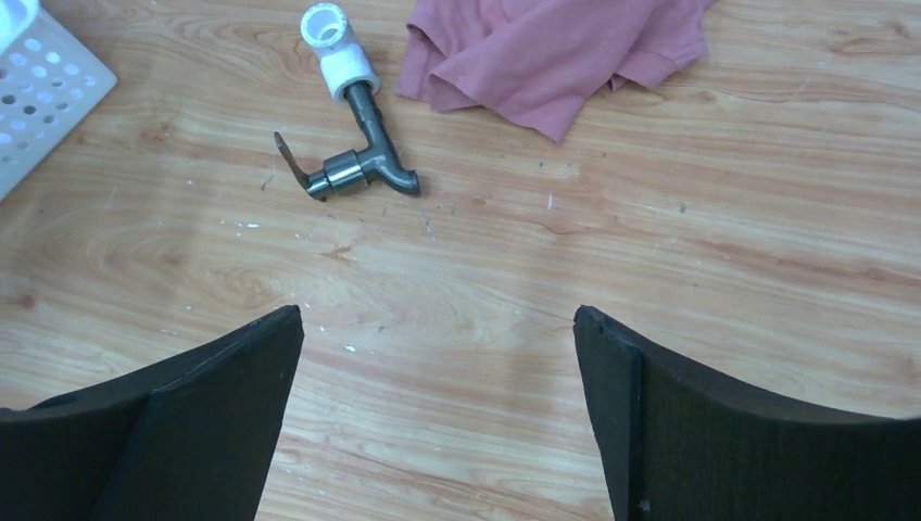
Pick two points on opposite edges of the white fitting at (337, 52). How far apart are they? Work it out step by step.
True size ≈ 3.3 cm
Edge pixels: (319, 62), (359, 42)
Size in pixels = √((359 − 319)² + (62 − 42)²) = 45 px
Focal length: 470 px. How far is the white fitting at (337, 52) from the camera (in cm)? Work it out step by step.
Depth = focal length × true size / size in pixels = 470 × 3.3 / 45 = 34.5 cm
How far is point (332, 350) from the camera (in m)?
0.332
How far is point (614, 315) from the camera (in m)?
0.314
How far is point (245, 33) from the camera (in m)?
0.399
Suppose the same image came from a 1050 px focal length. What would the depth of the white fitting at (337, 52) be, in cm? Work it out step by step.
Depth = focal length × true size / size in pixels = 1050 × 3.3 / 45 = 77.0 cm
